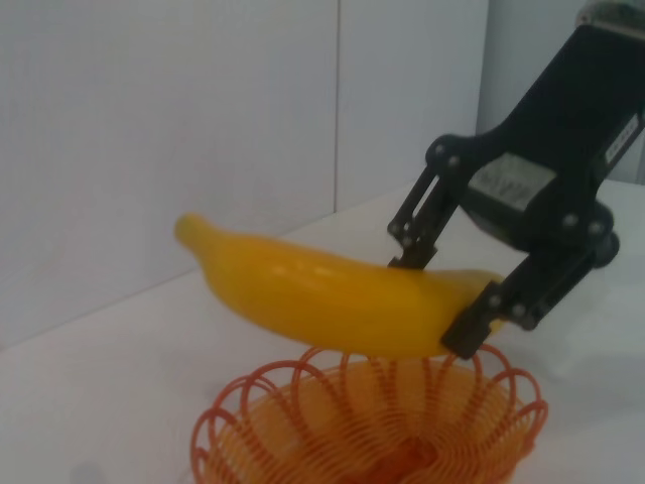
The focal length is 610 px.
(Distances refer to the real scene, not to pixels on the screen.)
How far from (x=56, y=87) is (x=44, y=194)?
0.228ft

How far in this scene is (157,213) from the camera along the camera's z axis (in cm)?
48.8

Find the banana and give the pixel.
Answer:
[324,292]

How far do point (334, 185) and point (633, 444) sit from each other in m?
0.41

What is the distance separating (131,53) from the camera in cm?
43.2

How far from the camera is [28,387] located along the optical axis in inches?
14.99

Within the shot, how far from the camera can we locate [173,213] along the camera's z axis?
19.73 inches

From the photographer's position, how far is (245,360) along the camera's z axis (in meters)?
0.41

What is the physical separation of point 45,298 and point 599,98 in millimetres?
367

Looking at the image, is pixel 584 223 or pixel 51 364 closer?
pixel 584 223

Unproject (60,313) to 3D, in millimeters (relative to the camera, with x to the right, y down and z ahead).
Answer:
(-183, 49, 444)

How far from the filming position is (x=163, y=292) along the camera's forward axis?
502mm

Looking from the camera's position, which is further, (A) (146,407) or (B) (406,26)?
(B) (406,26)

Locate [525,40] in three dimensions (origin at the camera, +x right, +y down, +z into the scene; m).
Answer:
(0.294, -0.286, 0.869)

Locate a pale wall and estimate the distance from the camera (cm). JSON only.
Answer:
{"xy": [151, 131], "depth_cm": 46.2}

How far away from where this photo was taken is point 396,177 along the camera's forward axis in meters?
0.78

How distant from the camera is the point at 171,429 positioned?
13.57 inches

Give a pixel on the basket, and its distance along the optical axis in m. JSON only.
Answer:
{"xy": [243, 404], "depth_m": 0.287}

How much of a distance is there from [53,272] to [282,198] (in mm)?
242

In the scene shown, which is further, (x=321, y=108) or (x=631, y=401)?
(x=321, y=108)
